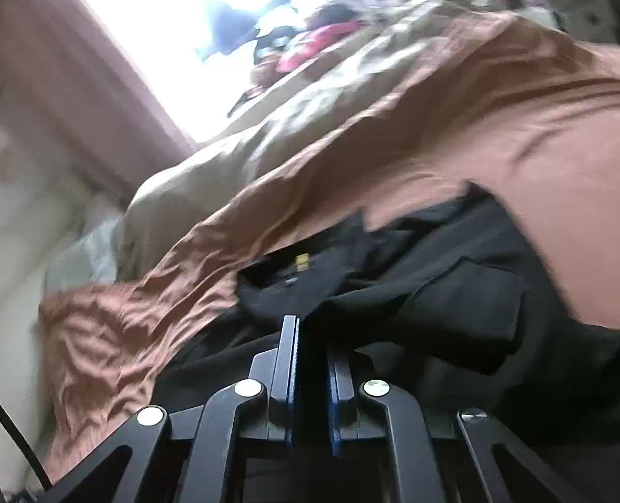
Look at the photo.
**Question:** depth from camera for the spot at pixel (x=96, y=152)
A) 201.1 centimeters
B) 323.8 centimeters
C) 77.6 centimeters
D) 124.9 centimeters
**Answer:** D

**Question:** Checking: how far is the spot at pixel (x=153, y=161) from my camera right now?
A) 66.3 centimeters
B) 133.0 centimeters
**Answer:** B

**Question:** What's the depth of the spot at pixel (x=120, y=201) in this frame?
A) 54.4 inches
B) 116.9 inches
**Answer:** A

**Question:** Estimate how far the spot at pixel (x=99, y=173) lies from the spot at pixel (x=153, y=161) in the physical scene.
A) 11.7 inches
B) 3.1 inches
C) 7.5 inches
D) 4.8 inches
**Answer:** A

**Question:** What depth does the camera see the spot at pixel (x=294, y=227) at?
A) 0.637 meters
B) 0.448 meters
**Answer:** A

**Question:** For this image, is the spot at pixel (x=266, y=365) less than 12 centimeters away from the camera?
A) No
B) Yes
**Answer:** B

